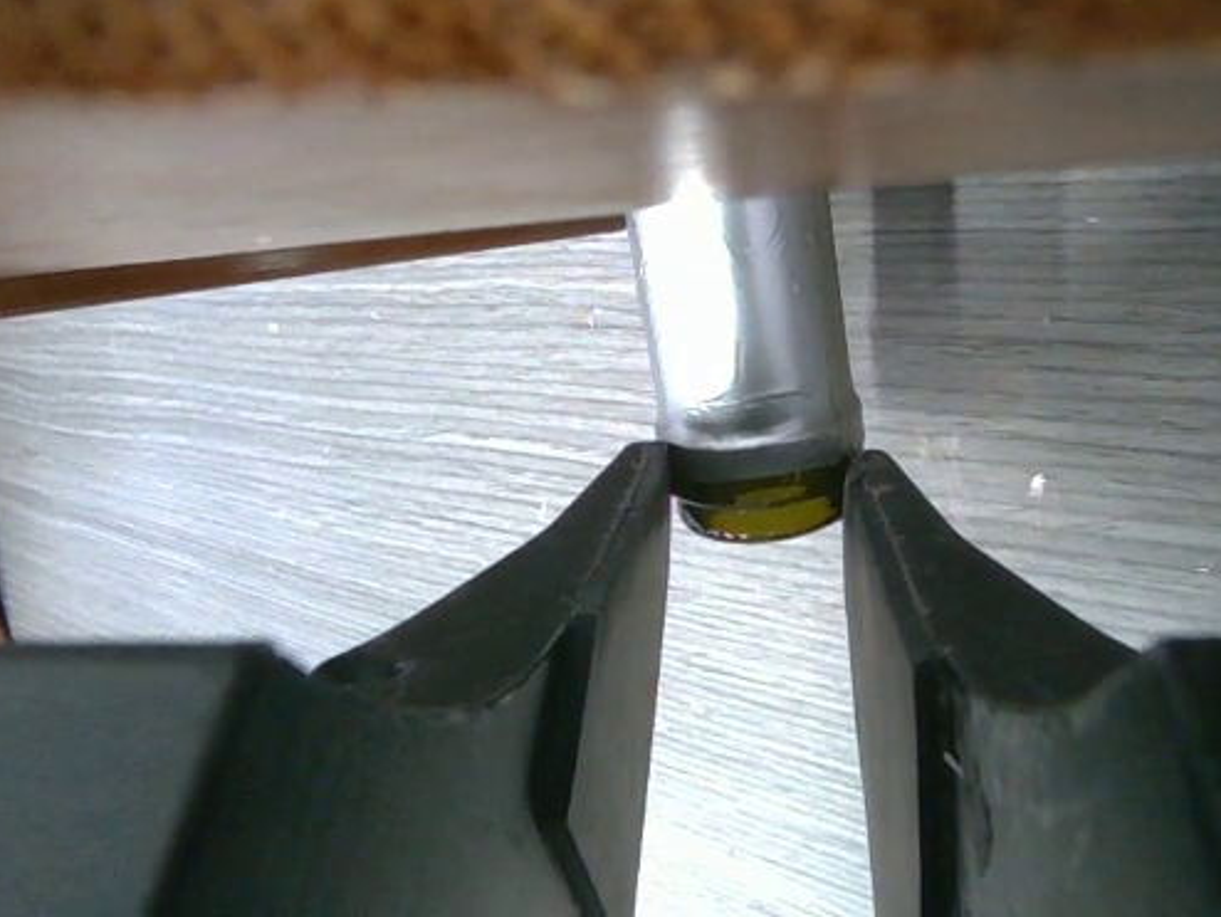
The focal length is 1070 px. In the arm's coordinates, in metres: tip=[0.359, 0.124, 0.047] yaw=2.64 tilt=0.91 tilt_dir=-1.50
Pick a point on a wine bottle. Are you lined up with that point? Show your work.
Wine bottle: pixel (740, 325)
Where the gripper would land if it went straight down: (751, 466)
Gap right in the picture ≈ 0.008 m
Gap up in the picture ≈ 0.021 m
Picture right, in the arm's axes = (cos(yaw), sin(yaw)) = (cos(2.64), sin(2.64)) = (-0.877, 0.481)
Picture up, in the arm's axes = (-sin(yaw), cos(yaw)) = (-0.481, -0.877)
Move = gap right × picture right + gap up × picture up = 0.008 × (-0.877, 0.481) + 0.021 × (-0.481, -0.877) = (-0.017, -0.015) m
New position = tip + move = (0.359, 0.124) + (-0.017, -0.015) = (0.342, 0.109) m
Length of the move = √((-0.017)² + (-0.015)²) = 0.023 m
Lined up (within 0.02 m)? 0.023 ≥ 0.02, so no
